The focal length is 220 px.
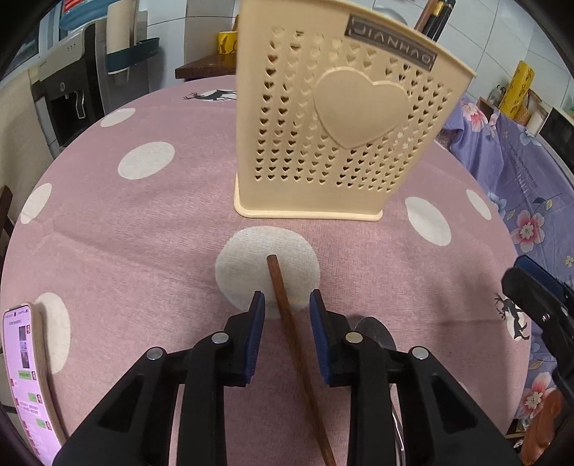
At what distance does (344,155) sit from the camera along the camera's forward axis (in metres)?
0.127

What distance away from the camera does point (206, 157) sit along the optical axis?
203 mm

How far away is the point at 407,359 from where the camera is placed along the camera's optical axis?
6.5cm

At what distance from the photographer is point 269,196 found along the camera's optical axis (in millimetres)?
157

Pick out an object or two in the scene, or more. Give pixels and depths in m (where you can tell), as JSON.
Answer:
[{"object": "cream utensil holder", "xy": [344, 118], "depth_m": 0.103}, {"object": "phone", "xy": [27, 380]}, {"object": "metal spoon", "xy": [373, 332]}, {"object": "brown chopstick", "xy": [291, 330], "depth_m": 0.124}]

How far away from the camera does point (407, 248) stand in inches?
6.99

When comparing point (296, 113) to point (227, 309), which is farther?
point (227, 309)

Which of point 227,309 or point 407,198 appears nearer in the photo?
point 227,309

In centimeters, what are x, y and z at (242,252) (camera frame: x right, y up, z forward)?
(-3.1, -0.8, 14.9)

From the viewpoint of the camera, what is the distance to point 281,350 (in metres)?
0.118

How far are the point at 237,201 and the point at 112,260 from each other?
11.1 centimetres

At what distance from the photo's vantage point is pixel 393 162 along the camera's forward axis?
13.5 centimetres

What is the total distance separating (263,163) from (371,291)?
11.6cm

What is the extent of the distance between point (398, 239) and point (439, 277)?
55 millimetres

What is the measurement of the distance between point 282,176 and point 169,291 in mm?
107

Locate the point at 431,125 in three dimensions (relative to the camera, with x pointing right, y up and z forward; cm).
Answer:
(9.3, 7.4, 10.5)

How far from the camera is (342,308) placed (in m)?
0.137

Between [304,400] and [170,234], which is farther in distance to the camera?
[170,234]
